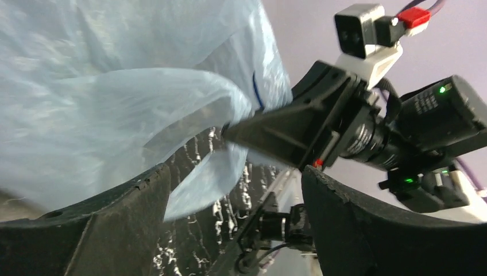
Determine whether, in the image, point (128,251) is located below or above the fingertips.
Below
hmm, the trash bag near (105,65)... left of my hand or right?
Left
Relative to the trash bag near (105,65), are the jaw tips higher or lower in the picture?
Lower
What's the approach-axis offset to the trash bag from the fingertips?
157 millimeters
